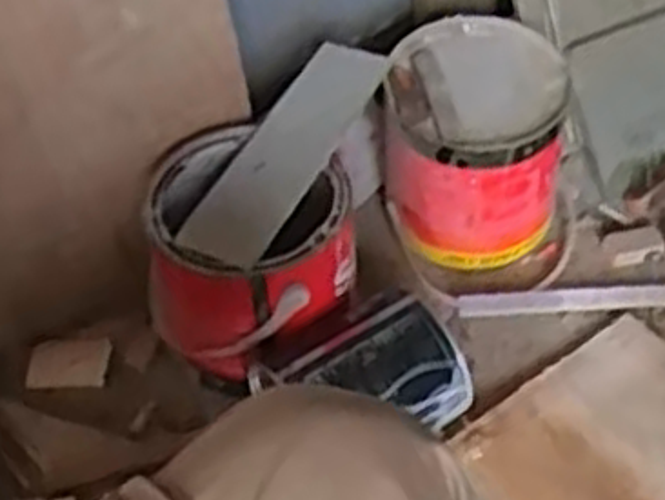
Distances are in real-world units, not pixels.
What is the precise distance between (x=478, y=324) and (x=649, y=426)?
161 millimetres

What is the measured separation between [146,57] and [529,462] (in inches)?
16.24

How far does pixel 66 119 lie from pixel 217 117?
0.371ft

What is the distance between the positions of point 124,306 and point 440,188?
0.922ft

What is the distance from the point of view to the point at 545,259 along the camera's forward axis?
101.2 cm

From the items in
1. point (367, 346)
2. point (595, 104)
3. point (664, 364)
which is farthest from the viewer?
point (595, 104)

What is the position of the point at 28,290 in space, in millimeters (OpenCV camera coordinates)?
(-244, 32, 966)

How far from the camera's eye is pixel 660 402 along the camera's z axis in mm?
894

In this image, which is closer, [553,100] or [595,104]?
[553,100]

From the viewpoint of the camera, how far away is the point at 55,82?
88.3 centimetres

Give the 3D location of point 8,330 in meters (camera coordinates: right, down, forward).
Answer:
(-0.262, 0.064, 0.978)

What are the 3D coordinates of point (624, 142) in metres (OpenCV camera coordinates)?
(0.260, -0.095, 1.026)

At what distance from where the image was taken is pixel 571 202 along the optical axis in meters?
1.036

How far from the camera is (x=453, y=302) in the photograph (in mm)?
968

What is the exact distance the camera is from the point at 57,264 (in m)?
0.965

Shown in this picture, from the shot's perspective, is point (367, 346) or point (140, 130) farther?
point (140, 130)

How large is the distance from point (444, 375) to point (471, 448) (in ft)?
0.236

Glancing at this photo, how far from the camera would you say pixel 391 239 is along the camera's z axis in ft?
3.483

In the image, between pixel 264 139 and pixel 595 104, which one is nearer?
pixel 264 139

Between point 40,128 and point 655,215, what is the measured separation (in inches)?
20.20

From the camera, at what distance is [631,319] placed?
95.4 cm

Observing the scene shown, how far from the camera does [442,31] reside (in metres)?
0.968

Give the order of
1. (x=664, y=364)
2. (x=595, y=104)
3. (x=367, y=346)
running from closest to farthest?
(x=367, y=346)
(x=664, y=364)
(x=595, y=104)
